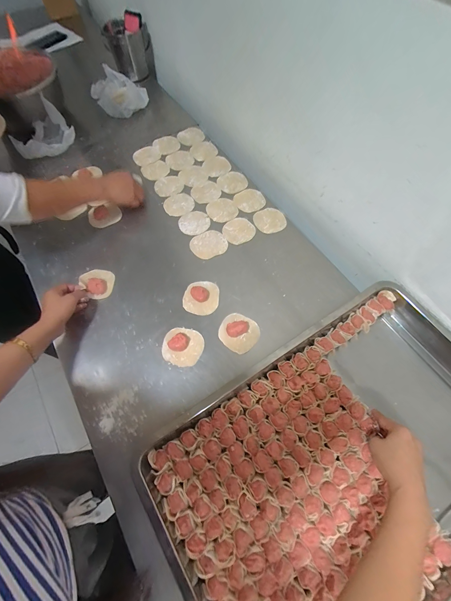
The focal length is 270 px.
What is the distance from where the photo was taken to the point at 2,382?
381 millimetres

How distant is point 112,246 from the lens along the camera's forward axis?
65.8 centimetres

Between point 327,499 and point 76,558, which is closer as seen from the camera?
point 76,558

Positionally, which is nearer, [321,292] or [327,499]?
[327,499]

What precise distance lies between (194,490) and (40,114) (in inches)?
41.02

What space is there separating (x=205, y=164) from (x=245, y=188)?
0.473 ft

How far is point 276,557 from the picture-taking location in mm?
371

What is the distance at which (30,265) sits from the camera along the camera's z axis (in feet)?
2.041

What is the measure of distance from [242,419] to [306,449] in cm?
11.2

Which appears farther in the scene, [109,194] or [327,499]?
[109,194]

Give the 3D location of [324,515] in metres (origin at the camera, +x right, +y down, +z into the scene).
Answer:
(0.146, 0.317, 0.392)

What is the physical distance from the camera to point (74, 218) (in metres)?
0.683

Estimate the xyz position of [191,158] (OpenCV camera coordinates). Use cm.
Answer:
(-9.7, -40.8, 76.1)

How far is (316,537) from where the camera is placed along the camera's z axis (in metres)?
0.378

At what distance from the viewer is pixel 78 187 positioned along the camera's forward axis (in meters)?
0.549

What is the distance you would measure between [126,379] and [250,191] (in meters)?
0.547

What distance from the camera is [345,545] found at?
37.5 cm

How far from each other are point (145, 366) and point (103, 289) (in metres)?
0.197

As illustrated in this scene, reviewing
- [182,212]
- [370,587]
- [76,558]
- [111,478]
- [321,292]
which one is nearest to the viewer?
[370,587]

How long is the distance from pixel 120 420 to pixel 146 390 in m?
0.066

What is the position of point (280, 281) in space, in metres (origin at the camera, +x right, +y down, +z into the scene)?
(0.122, -0.043, 0.592)

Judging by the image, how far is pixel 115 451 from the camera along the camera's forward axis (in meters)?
0.458

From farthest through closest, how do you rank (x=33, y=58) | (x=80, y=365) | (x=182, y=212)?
1. (x=33, y=58)
2. (x=182, y=212)
3. (x=80, y=365)
